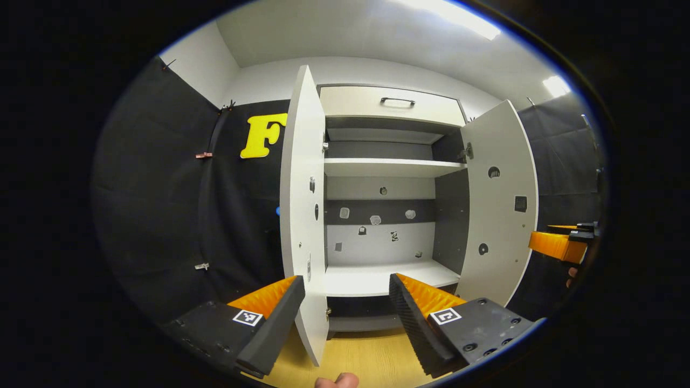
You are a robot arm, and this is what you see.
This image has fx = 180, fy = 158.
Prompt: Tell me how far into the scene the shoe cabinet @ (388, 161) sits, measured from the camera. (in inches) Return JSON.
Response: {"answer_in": 18.3}

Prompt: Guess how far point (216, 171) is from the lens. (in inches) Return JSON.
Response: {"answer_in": 29.1}

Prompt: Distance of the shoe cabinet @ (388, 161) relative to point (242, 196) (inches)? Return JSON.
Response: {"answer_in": 28.0}

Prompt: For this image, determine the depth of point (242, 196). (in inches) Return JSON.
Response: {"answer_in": 29.9}

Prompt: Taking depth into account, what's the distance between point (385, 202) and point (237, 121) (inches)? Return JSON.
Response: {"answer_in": 37.7}

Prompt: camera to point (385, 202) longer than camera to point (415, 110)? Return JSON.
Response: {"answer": true}

